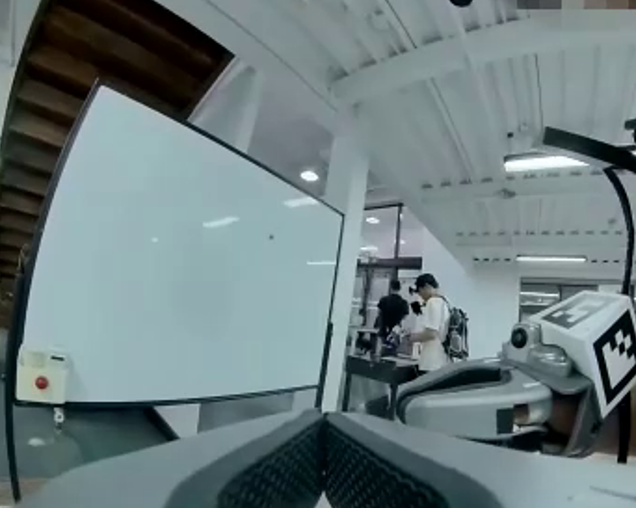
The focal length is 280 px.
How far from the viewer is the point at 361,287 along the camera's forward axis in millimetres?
6598

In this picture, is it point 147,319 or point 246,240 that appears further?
point 246,240

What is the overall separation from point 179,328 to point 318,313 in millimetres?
667

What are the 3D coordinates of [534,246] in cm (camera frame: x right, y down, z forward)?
(368.4, -18.0, 408.6)

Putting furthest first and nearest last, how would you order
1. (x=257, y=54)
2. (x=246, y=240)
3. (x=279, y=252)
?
(x=257, y=54), (x=279, y=252), (x=246, y=240)

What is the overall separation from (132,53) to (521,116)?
9.540 ft

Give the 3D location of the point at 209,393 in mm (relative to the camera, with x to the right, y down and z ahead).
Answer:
(-376, 475, 859)

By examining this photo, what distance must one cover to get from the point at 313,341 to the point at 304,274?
0.324 meters

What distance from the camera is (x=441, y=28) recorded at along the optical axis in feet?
4.625

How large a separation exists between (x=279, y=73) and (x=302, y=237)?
4.024 feet

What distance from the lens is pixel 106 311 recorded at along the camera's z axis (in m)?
0.650

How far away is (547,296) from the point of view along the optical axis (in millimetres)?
4754

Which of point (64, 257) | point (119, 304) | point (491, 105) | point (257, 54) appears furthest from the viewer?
point (491, 105)

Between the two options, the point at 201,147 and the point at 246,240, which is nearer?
the point at 201,147

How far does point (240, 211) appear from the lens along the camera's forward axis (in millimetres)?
1005

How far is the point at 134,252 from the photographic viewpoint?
2.357ft

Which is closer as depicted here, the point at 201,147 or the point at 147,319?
the point at 147,319

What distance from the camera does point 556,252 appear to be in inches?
155.27

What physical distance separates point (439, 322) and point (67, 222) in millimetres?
2384

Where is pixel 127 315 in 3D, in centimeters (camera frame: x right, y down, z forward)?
(-53.7, 16.6, 69.1)

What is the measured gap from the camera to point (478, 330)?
214.02 inches

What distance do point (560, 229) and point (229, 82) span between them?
4934 millimetres

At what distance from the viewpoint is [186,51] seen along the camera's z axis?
1.578m
